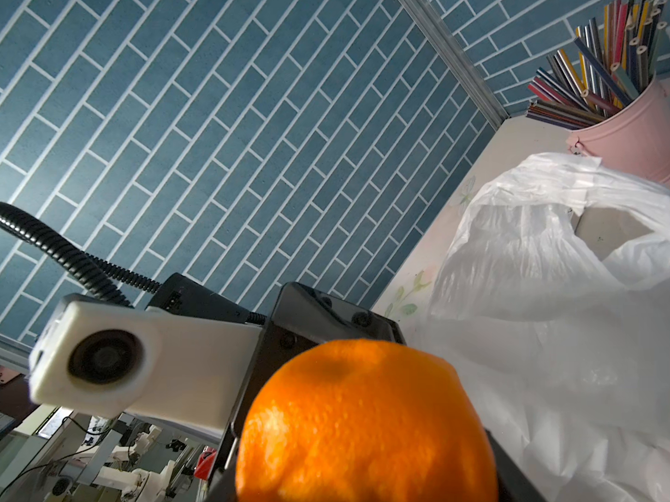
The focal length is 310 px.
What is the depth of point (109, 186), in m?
0.583
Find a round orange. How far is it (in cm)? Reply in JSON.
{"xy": [364, 443], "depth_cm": 6.7}
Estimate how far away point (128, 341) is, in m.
0.106
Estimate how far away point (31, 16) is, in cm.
50.3
